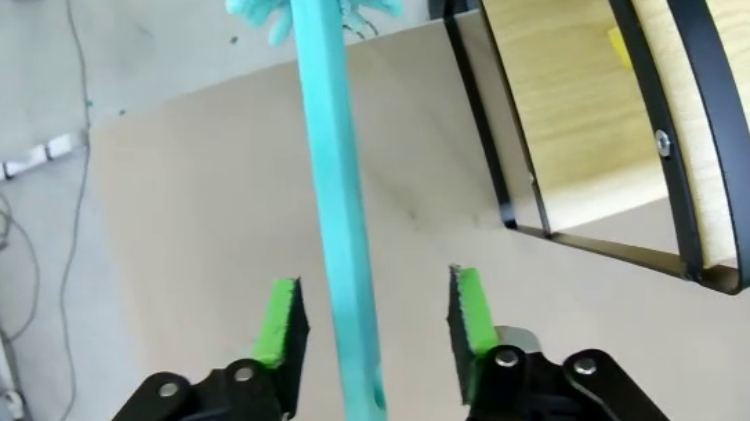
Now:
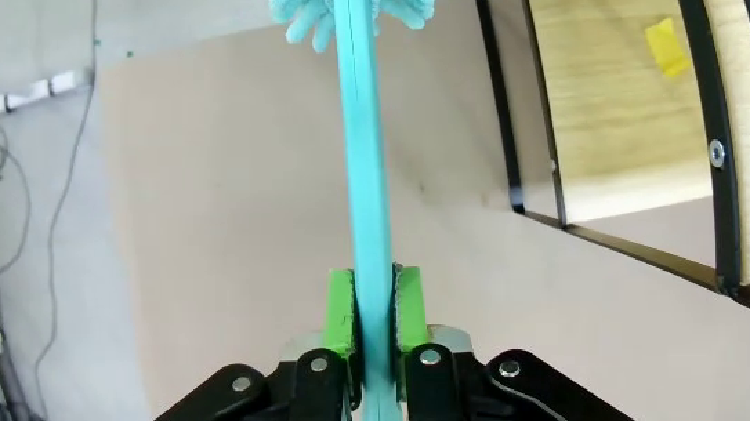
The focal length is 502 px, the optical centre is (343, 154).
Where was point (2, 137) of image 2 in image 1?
[4, 204]
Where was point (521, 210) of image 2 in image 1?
[513, 226]
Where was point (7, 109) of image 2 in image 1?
[7, 177]
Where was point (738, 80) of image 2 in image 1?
[670, 68]
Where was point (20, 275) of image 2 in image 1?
[34, 339]
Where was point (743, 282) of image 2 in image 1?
[706, 265]
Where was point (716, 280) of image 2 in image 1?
[681, 267]
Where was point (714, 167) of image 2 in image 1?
[663, 157]
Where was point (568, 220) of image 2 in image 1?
[552, 228]
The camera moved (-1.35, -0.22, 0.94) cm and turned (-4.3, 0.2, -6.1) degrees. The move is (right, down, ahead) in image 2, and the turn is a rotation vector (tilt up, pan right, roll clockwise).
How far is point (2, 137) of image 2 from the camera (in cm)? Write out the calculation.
Match in image 1: (4, 204)
Lens distortion: too large to triangulate
Depth by eye ≈ 151.5 cm
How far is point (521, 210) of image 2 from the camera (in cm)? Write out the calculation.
Match in image 1: (513, 226)
Lens distortion: too large to triangulate
Depth by eye ≈ 42.5 cm
